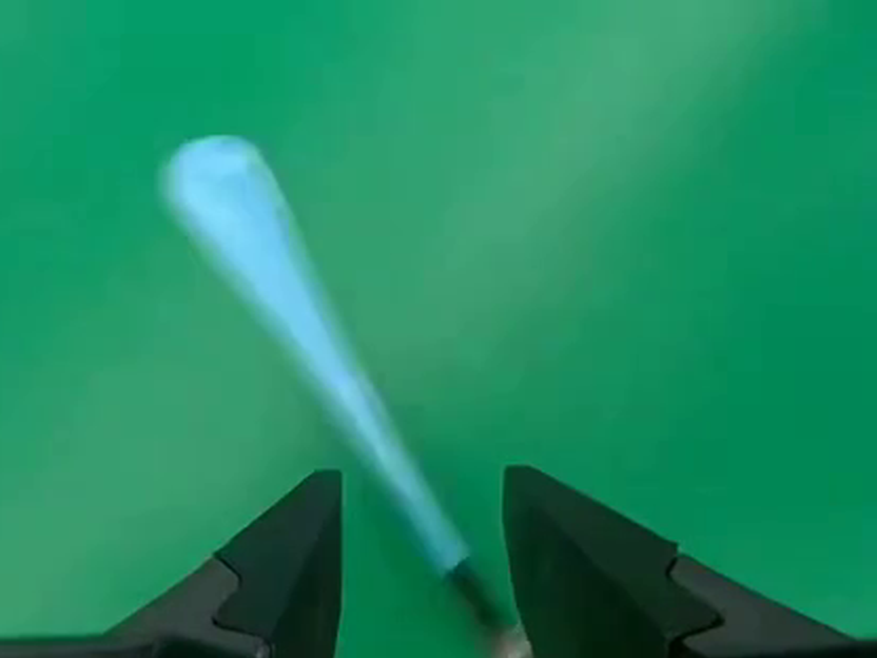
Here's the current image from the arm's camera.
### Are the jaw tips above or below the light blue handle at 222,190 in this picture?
below

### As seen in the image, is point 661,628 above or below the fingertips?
below

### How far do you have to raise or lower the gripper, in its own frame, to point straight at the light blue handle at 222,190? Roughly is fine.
4 cm up

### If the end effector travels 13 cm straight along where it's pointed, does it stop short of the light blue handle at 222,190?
no

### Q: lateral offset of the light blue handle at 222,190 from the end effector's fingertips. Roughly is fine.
4 cm to the left

